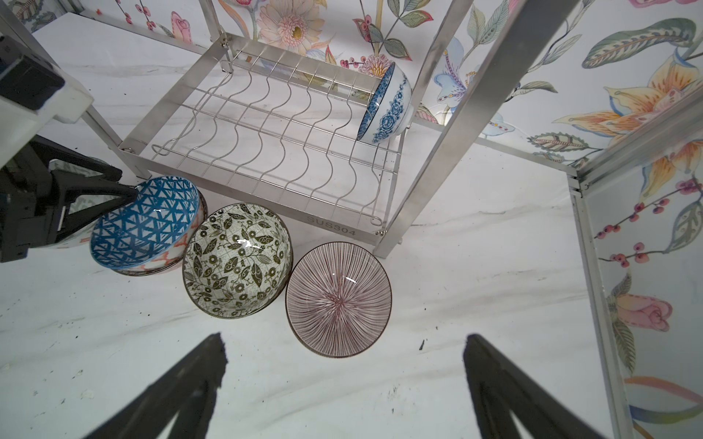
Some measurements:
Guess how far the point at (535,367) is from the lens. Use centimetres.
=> 31.6
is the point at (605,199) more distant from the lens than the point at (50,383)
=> yes
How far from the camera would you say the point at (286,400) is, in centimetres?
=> 27.6
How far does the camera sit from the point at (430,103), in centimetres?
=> 51.8
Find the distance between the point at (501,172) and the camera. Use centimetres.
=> 46.1
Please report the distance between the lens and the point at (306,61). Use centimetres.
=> 45.3
